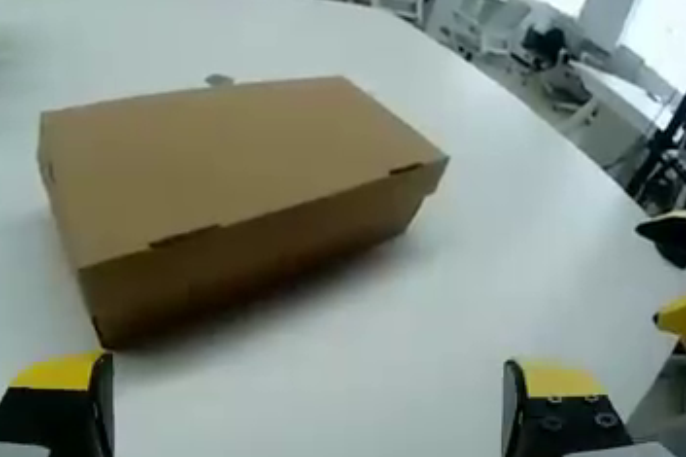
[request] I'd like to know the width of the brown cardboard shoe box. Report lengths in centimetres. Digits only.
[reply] 16.2
